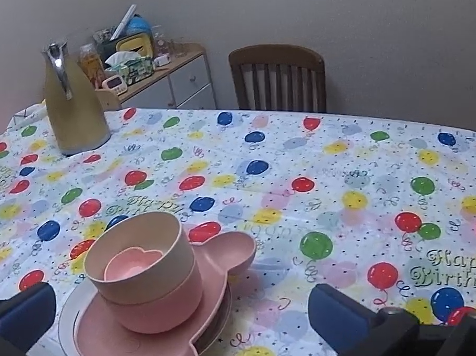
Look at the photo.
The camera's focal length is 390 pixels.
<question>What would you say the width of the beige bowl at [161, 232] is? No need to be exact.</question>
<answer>10 cm</answer>
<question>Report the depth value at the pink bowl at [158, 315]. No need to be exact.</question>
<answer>38 cm</answer>
